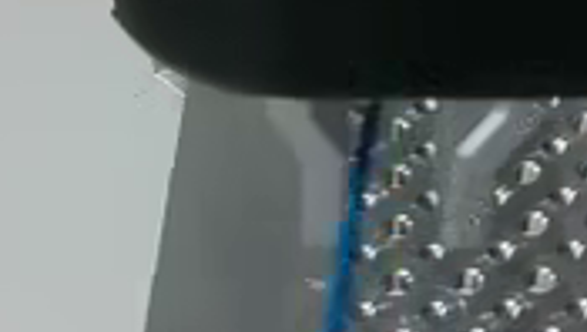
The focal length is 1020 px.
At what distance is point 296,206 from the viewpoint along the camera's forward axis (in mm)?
314

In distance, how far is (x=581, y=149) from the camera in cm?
31.8

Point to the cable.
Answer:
[337, 326]

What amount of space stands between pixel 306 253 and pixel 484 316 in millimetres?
55

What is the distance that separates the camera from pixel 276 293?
11.55 inches

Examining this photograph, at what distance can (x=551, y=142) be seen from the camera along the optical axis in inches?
12.64

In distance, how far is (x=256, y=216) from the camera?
0.313 m

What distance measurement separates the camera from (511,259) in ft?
0.963

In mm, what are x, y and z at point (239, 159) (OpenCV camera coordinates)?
(-17, -2, 329)

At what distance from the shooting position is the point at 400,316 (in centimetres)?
28.4

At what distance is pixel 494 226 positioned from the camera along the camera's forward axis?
30.0cm

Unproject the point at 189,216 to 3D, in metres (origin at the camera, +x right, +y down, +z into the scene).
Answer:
(-0.032, 0.016, 0.316)
